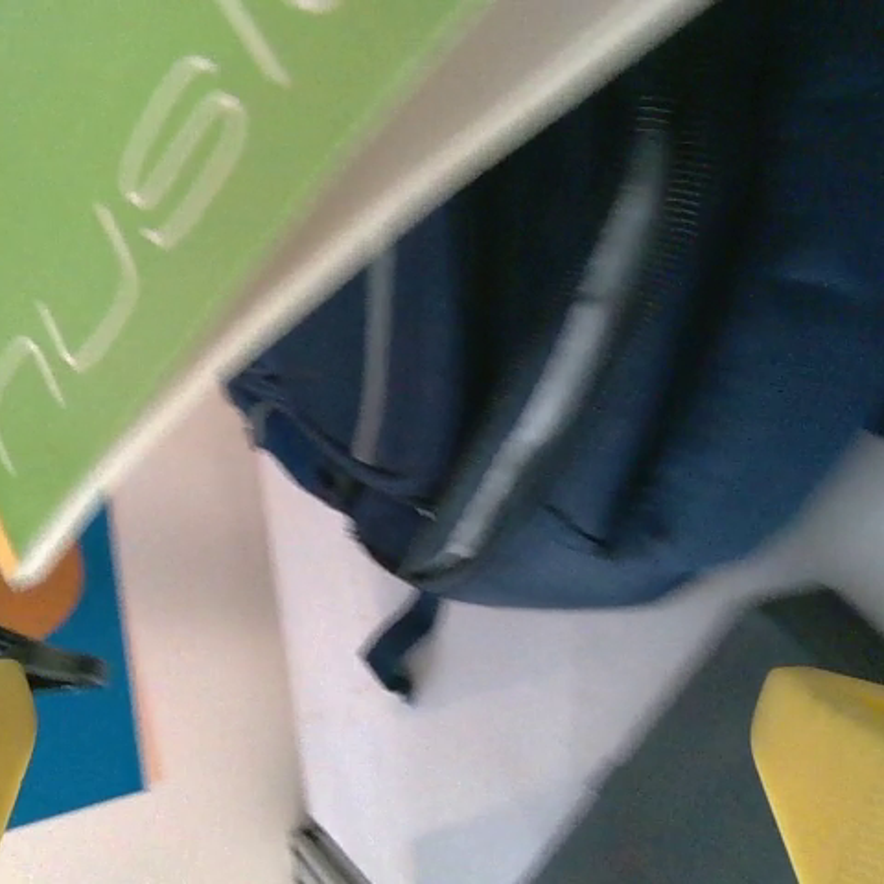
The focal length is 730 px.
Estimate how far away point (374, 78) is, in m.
0.06
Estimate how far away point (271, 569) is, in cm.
70.9
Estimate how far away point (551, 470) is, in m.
0.17
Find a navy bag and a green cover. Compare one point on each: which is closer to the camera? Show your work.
Navy bag: at (610, 363), depth ~ 14.9 cm
Green cover: at (37, 201), depth ~ 9.3 cm
Comparison: 9.3 < 14.9
Answer: green cover
